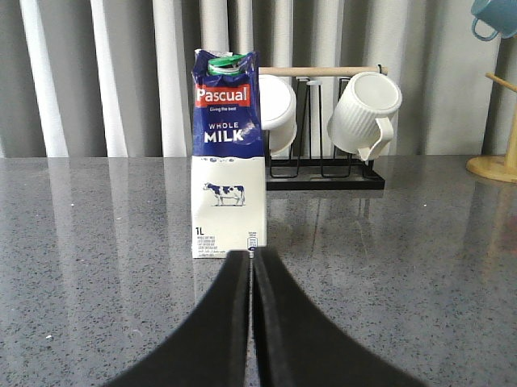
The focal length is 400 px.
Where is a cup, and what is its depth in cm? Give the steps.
Pixel: (359, 128)
Edges: (349, 152), (387, 76)
Size in pixels = sqrt((387 - 349)**2 + (152 - 76)**2) = 85 px
Actual size ~ 11.8 cm
Distance = focal length * actual size / size in pixels = 400 * 11.8 / 85 = 55.5 cm
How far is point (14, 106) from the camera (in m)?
0.756
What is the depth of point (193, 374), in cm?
6.1
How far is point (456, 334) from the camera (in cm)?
30.0
